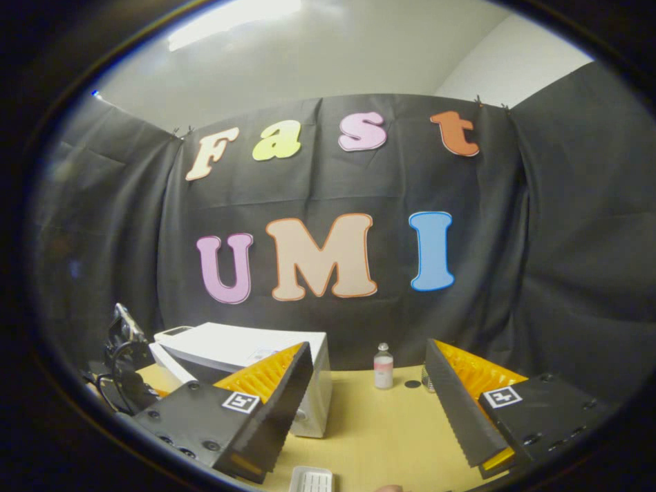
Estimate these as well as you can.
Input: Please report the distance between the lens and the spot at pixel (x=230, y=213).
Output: 0.854 m
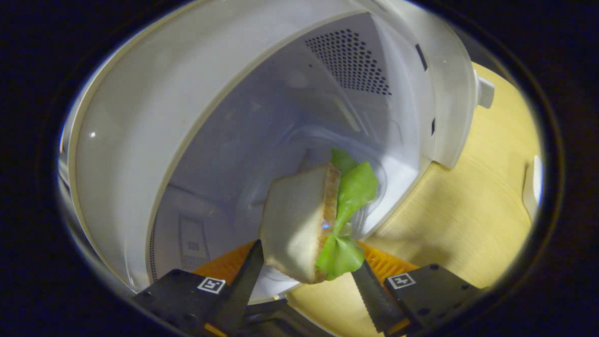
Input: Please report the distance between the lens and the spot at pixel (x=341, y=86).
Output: 0.120 m
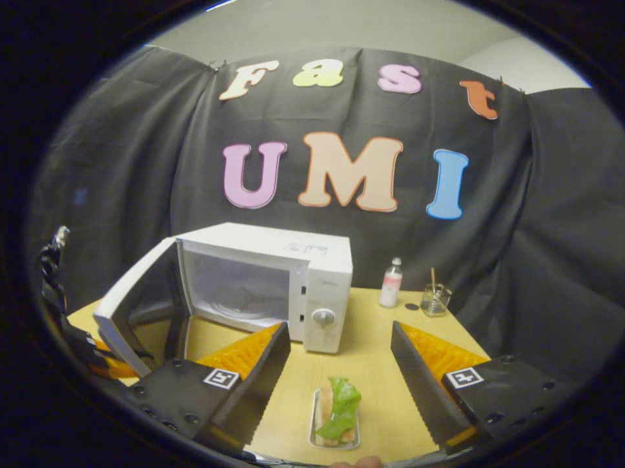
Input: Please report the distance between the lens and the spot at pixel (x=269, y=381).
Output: 0.086 m
